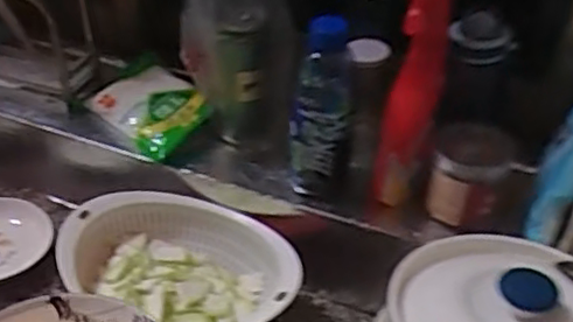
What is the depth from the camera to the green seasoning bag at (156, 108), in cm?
103.7
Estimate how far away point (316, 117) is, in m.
0.806
